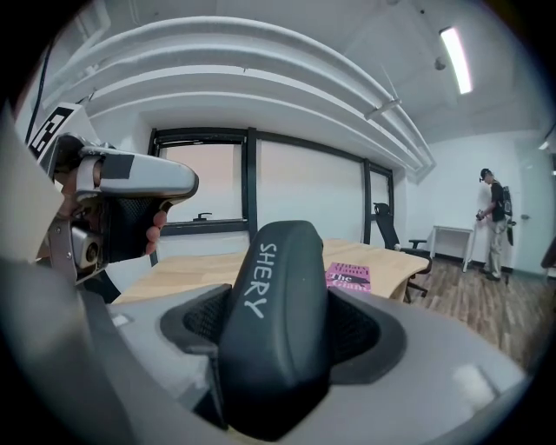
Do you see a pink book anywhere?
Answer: yes
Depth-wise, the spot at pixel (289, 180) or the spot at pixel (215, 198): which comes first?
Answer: the spot at pixel (215, 198)
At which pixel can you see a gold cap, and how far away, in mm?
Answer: not in view
